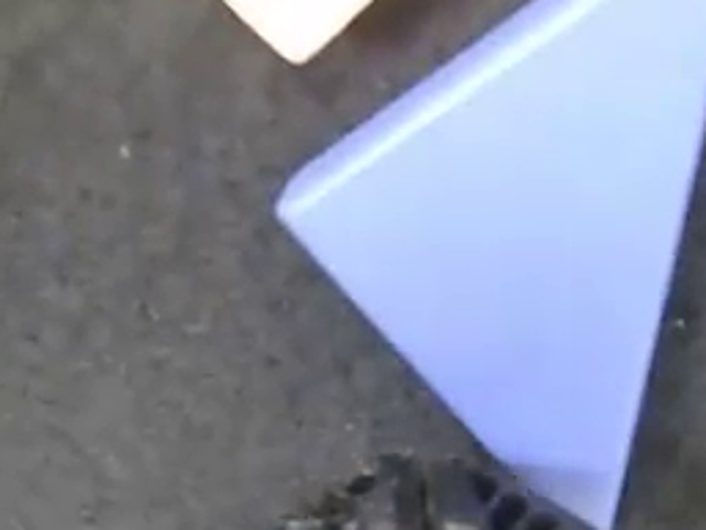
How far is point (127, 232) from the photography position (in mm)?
128

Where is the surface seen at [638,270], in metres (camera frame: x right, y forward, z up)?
(0.027, 0.117, 0.000)

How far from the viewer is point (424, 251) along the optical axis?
0.120 m

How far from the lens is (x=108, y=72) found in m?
0.121

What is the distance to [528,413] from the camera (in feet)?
0.416

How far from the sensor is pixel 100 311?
133mm

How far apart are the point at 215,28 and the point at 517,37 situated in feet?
0.091

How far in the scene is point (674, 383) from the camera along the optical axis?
0.407ft

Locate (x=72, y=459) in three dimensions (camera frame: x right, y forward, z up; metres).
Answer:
(-0.031, 0.143, -0.022)

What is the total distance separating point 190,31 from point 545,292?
0.134ft

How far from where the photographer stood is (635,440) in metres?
0.128

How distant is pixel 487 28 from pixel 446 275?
2.4 cm

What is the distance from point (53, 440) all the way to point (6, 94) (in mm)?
40

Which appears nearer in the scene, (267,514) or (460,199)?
(460,199)

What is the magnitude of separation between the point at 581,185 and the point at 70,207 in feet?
0.165

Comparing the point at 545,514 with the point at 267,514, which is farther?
the point at 267,514

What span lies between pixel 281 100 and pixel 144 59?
0.013 m

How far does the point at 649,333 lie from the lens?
12.0cm

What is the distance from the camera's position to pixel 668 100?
0.108 m

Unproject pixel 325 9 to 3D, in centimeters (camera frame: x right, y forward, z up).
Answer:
(-0.2, 11.0, 2.2)
